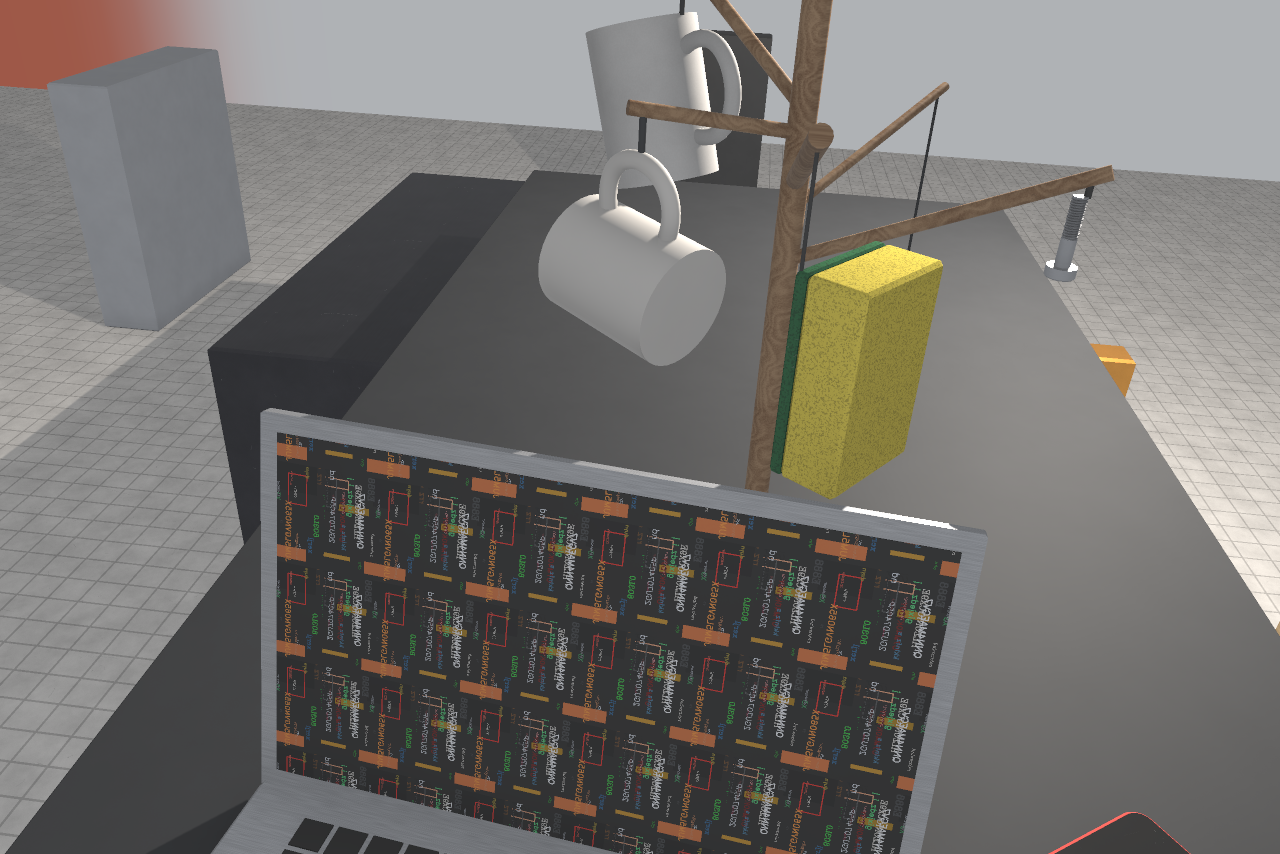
How far does the camera sit from the mug seen at (633, 267) in inches? Answer: 20.0
Could you tell me whether the mug seen at (633, 267) would fit into a gap 6.4 inches wide? Write 1 for yes and 0 for no. Answer: 1
How far back from the lens is the sponge seen at (852, 365) in inches? Answer: 16.8
Tell me the distance from the camera to the bolt seen at (1068, 243). In inches, please. Answer: 19.2
